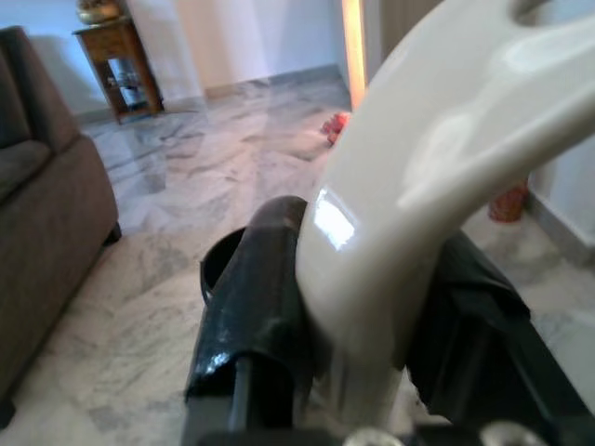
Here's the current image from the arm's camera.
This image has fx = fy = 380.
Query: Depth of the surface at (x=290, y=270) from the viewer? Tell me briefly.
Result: From where the picture was taken, the surface at (x=290, y=270) is about 68 millimetres away.
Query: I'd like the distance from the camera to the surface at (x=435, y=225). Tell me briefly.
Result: In this image, the depth of the surface at (x=435, y=225) is roughly 65 millimetres.
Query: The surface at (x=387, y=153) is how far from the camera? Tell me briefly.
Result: From the lens, the surface at (x=387, y=153) is about 70 millimetres away.
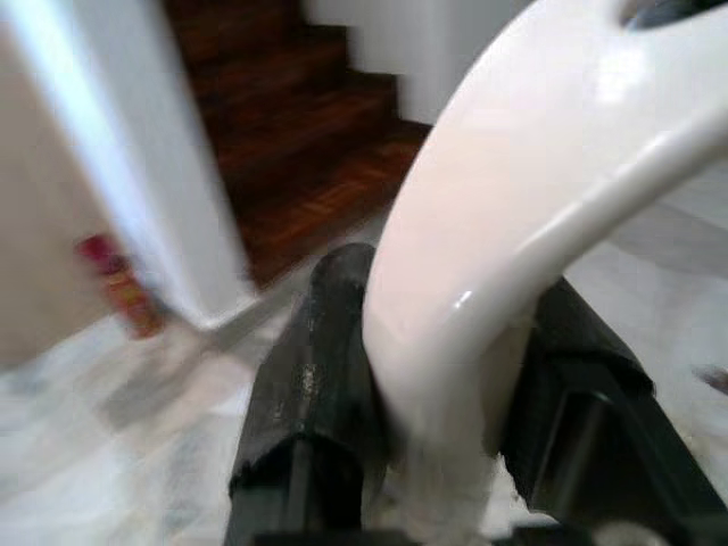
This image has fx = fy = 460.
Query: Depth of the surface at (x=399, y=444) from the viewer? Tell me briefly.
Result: From where the picture was taken, the surface at (x=399, y=444) is about 65 millimetres away.
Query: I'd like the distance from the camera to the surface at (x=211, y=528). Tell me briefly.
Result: In this image, the depth of the surface at (x=211, y=528) is roughly 874 millimetres.
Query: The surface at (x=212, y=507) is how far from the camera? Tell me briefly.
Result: From the lens, the surface at (x=212, y=507) is about 905 millimetres away.
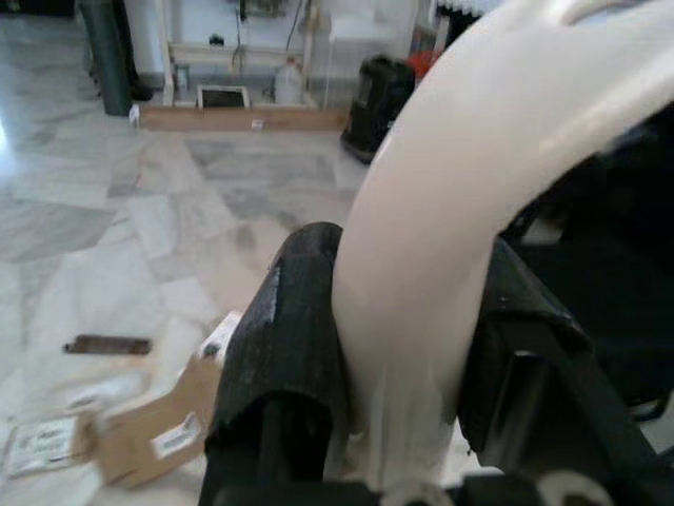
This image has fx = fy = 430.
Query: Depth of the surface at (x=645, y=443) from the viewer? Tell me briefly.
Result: From where the picture was taken, the surface at (x=645, y=443) is about 77 millimetres away.
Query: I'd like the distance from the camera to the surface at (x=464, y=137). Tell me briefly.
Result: In this image, the depth of the surface at (x=464, y=137) is roughly 80 millimetres.
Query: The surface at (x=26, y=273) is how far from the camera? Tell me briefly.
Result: From the lens, the surface at (x=26, y=273) is about 1172 millimetres away.
